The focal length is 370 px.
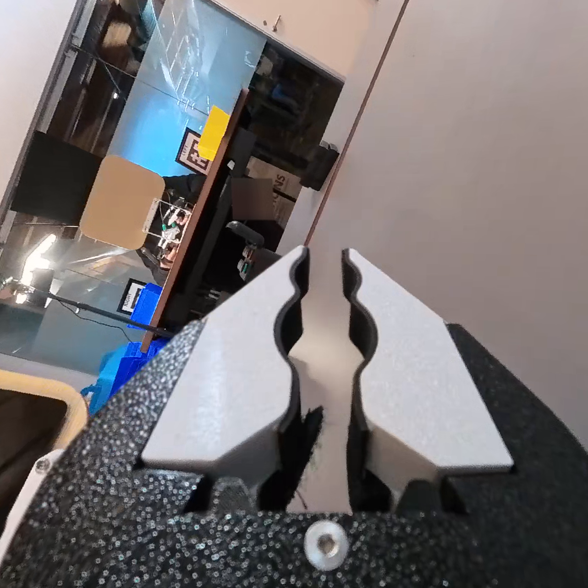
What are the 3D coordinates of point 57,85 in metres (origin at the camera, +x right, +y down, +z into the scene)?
(-2.039, -1.813, 3.357)

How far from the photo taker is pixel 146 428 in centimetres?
7.1

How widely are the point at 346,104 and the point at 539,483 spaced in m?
0.553

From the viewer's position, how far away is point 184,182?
227.3 centimetres

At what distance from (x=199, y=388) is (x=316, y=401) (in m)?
0.200

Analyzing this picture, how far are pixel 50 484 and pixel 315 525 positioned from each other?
0.144 feet

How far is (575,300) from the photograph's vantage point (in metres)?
0.113

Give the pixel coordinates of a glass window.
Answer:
(168,87)

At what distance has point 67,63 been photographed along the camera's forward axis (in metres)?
3.355

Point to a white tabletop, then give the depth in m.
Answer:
(549,182), 0.139 m

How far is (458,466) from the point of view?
0.202 feet

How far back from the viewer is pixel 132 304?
2.518 m

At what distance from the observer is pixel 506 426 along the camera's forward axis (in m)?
0.067

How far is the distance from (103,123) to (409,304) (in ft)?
13.622

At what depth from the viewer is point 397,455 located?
0.067 meters

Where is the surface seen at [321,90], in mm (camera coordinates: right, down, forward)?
(310, -2158, 3860)
